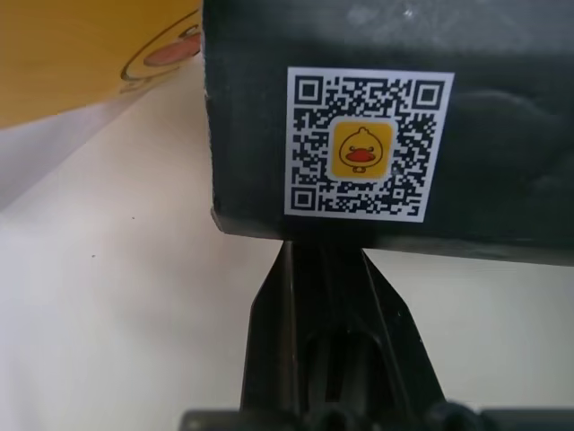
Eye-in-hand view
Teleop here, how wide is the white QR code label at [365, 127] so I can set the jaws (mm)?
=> My estimate is 24mm.
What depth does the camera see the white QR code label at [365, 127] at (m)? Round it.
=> Its depth is about 0.06m.
